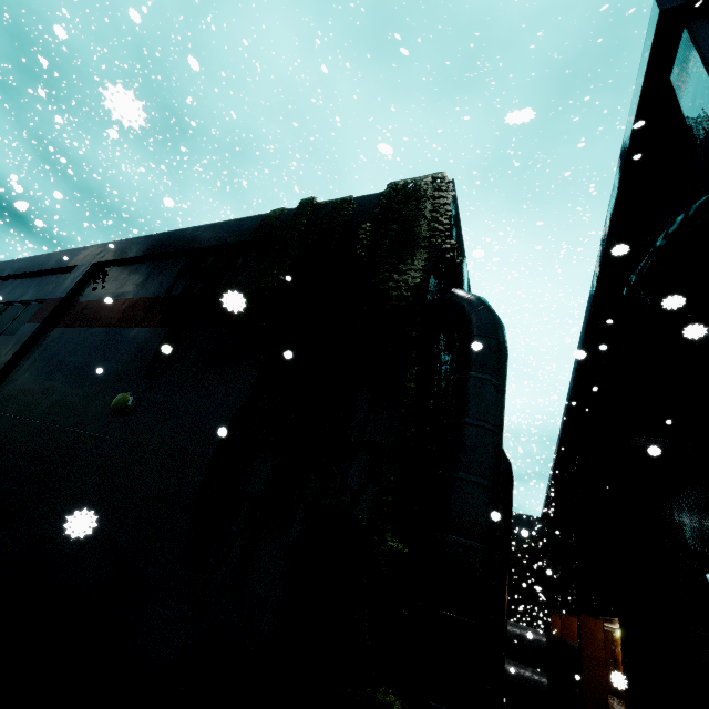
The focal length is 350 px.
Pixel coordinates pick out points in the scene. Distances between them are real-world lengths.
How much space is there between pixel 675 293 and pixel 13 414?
13.0 m

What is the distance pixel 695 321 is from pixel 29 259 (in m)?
20.0

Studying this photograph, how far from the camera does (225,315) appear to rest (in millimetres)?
7445

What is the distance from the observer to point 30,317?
11508mm

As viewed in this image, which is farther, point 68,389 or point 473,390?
point 68,389

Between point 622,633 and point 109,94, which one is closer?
point 109,94

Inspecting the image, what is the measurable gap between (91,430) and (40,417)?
201cm

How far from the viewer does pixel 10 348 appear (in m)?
9.88

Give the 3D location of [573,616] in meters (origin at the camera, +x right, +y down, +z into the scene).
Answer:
(15.11, 18.10, 24.48)

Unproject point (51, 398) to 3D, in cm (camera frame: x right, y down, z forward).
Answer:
(-688, 99, 805)

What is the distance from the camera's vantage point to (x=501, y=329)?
6371mm

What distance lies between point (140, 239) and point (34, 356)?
4.33m

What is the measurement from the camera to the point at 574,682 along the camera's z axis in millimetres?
19141

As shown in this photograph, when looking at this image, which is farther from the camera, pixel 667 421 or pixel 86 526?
pixel 667 421

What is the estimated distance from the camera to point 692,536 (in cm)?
725

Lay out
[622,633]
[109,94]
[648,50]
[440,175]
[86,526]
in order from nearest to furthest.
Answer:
[109,94], [86,526], [440,175], [648,50], [622,633]

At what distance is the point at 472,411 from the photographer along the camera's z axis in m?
5.49

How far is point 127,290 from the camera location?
9750 mm

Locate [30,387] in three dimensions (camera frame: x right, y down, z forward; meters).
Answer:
(-7.94, 0.80, 8.69)

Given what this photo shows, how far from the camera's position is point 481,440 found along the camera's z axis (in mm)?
5250

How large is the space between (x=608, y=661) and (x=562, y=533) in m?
21.2

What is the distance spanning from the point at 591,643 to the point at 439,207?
70.7 feet

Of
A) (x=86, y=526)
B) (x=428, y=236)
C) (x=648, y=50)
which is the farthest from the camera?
(x=648, y=50)
